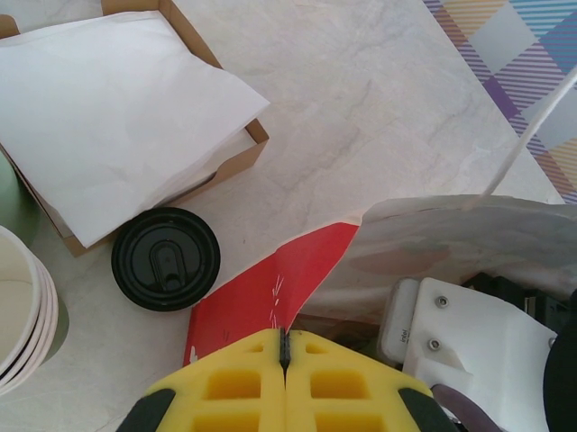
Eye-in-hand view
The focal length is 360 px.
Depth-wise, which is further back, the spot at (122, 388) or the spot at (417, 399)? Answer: The spot at (122, 388).
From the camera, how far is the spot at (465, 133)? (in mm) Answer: 564 mm.
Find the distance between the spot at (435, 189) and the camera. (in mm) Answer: 499 mm.
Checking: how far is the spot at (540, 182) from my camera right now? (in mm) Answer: 592 mm.
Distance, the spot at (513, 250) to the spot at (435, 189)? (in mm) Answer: 359 mm.
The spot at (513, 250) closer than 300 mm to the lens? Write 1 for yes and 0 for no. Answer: 1
